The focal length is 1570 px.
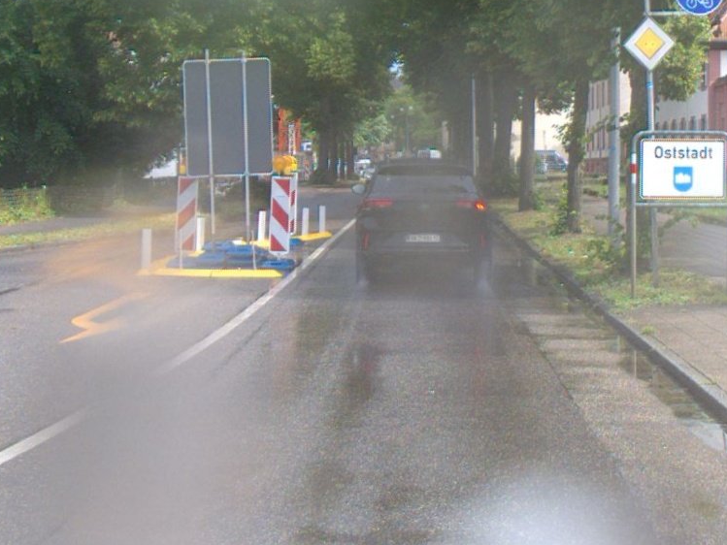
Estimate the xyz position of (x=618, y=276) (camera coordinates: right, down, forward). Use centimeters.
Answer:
(305, 5, 1867)

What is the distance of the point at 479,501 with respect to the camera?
731 centimetres

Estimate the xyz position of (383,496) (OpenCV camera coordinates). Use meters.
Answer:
(0.10, 1.00, 7.40)

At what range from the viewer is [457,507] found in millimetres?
7298

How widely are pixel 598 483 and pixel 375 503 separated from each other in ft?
3.98

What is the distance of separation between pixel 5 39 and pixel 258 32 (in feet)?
39.8

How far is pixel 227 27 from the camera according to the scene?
39.5 metres

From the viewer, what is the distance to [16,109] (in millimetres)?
49339

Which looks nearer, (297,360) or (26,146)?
(297,360)

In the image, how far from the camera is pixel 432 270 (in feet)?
63.1

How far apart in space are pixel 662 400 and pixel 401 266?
9.34 m

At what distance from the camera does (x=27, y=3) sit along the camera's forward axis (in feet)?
161

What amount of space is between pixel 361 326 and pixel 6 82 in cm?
3195

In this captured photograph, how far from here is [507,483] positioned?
7.78m

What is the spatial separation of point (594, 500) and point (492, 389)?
39.3 feet

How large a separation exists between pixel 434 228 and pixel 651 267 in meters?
2.66

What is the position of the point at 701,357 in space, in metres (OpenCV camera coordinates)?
(2.62, 0.63, 12.12)

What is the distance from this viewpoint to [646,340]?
1352 cm

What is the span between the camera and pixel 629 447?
8.68m
